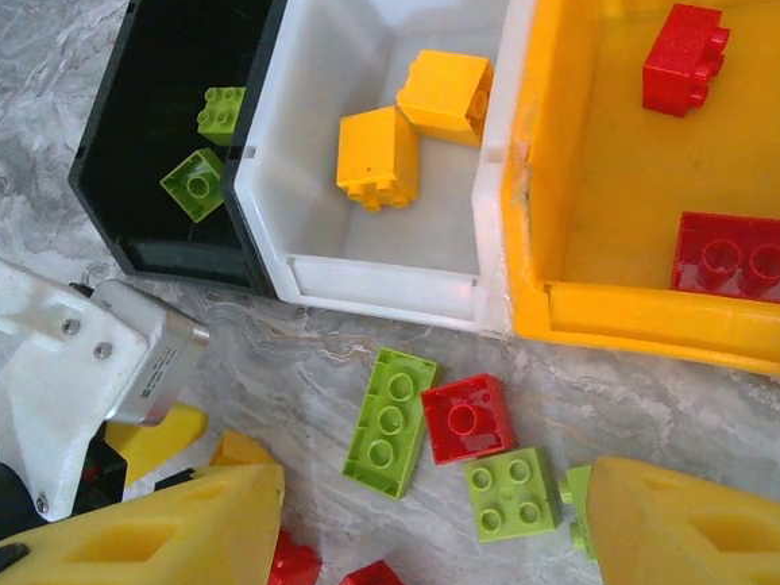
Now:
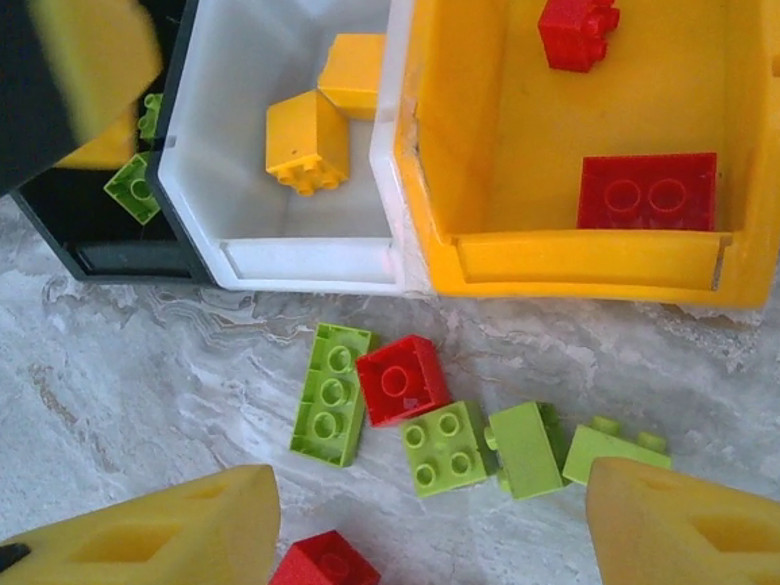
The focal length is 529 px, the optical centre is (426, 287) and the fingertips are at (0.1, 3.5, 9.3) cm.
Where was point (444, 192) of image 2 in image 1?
[540, 238]
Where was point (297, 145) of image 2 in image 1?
[373, 162]
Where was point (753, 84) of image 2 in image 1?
out of view
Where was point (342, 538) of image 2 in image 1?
[389, 569]
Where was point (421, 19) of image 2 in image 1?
[536, 58]
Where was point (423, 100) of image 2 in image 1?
[535, 145]
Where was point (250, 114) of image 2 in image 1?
[324, 124]
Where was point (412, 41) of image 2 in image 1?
[525, 82]
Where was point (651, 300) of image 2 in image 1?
[744, 369]
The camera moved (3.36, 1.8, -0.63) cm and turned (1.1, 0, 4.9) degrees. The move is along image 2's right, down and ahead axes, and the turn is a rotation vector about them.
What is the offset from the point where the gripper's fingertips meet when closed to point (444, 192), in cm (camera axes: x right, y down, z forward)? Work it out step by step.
In image 1: (540, 238)
Lens distortion: small
Corrected for the turn = (540, 238) rotated by (-1.1, 0, -4.9) degrees = (536, 239)
Disparity in x = 536 - 444 = 92 px
Pixels from centre = 536 - 426 = 110 px
Depth = (focal length * move right - pixels from centre * move ahead) / disparity = (529 * 3.36 - 110 * (-0.63)) / 92 = (1777.44 - (-69.3)) / 92 = 1846.74 / 92 = 20.1 cm
Right of the camera = (x - centre x) * depth / focal length = (444 - 426) * 20.1 / 529 = 0.7 cm
Down from the camera = (y - centre y) * depth / focal length = (192 - 287) * 20.1 / 529 = -3.6 cm
From the fingertips = (right, down, depth) - fingertips = (0.7, -3.6, 20.1) - (0.1, 3.5, 9.3) = (0.6, -7.1, 10.8) cm
Would closing now pinch that exact spot? no
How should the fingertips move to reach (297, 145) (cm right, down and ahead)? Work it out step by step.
In image 1: (373, 162)
Lens distortion: small
Corrected for the turn = (373, 162) rotated by (-1.1, 0, -4.9) degrees = (363, 178)
Disparity in x = 363 - 297 = 66 px
Pixels from centre = 363 - 426 = -63 px
Depth = (focal length * move right - pixels from centre * move ahead) / disparity = (529 * 3.36 - (-63) * (-0.63)) / 66 = (1777.44 - 39.69) / 66 = 1737.75 / 66 = 26.3 cm
Right of the camera = (x - centre x) * depth / focal length = (297 - 426) * 26.3 / 529 = -6.4 cm
Down from the camera = (y - centre y) * depth / focal length = (145 - 287) * 26.3 / 529 = -7.1 cm
From the fingertips = (right, down, depth) - fingertips = (-6.4, -7.1, 26.3) - (0.1, 3.5, 9.3) = (-6.5, -10.6, 17.0) cm
Would closing now pinch that exact spot? no
